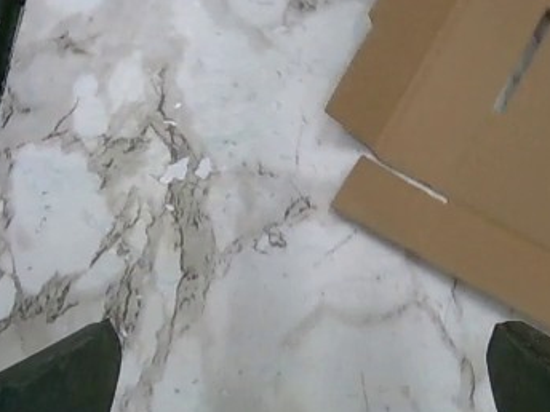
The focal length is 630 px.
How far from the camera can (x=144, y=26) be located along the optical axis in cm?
27.1

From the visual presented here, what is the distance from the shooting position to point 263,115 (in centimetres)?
26.1

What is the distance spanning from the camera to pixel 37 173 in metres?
0.255

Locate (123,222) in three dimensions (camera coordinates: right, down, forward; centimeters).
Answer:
(-5.8, 0.7, 25.0)

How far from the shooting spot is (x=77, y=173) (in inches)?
10.05

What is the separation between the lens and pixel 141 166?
10.07 inches

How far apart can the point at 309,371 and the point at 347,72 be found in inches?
4.67

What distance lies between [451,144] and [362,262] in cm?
6.0

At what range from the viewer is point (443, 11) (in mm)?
260

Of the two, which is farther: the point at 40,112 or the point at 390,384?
the point at 40,112

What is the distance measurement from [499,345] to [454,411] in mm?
103

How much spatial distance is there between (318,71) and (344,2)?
0.034 meters

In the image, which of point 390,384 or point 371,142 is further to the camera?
point 371,142

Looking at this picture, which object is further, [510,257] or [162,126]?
[162,126]

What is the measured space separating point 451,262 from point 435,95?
0.069 metres

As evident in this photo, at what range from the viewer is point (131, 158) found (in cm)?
25.7

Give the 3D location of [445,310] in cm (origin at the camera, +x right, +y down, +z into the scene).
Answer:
(6.7, 4.1, 24.0)

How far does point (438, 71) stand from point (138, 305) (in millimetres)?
152

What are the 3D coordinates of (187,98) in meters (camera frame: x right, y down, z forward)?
(-0.035, -0.043, 0.263)

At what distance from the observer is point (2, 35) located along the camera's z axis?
27.1cm

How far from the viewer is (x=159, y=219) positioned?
0.250 metres
